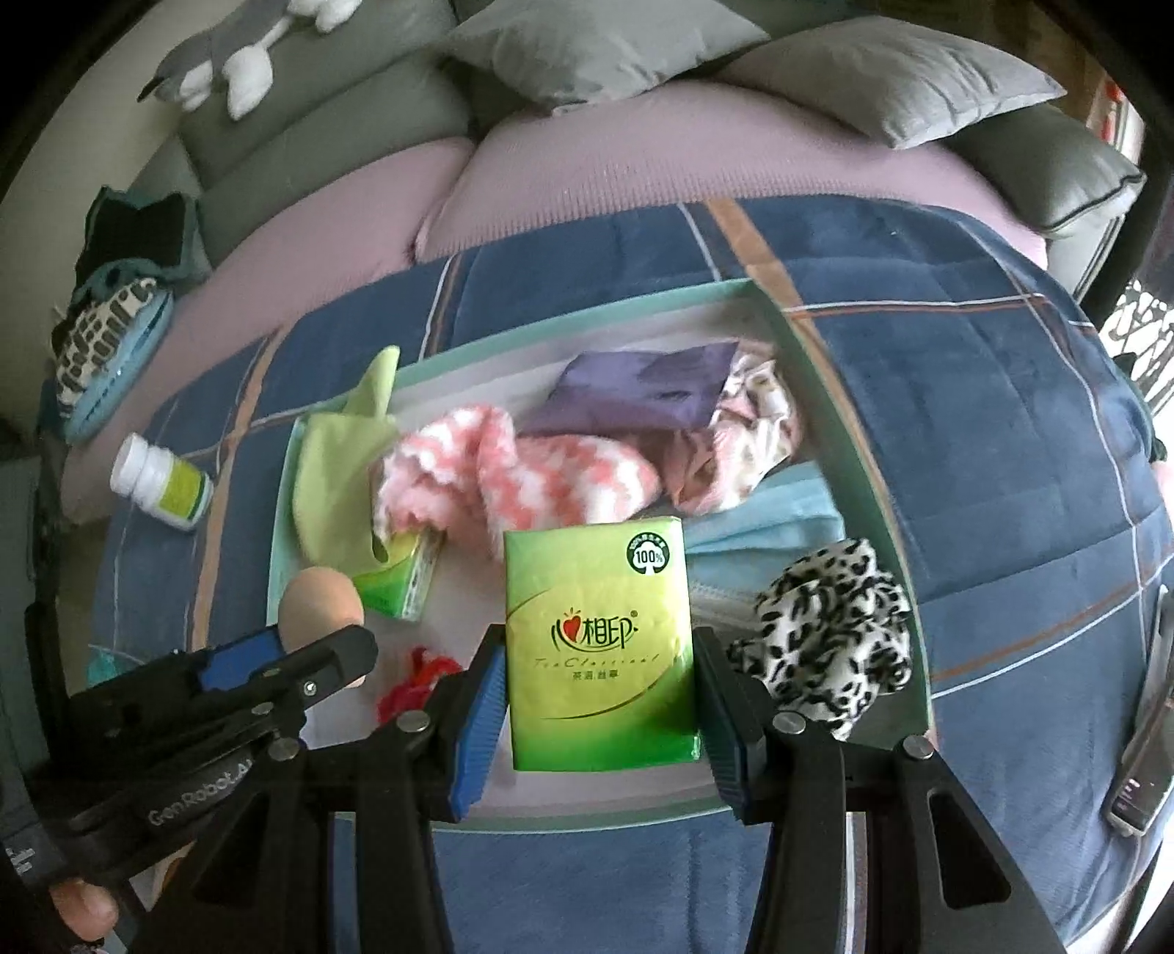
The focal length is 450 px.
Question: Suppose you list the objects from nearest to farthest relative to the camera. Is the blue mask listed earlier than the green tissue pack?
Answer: No

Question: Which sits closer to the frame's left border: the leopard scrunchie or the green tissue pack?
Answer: The green tissue pack

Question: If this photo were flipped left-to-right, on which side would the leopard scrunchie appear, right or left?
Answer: Left

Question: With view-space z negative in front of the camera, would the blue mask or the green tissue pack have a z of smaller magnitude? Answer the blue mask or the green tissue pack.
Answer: The green tissue pack

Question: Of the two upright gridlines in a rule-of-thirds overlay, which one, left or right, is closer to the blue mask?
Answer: Right

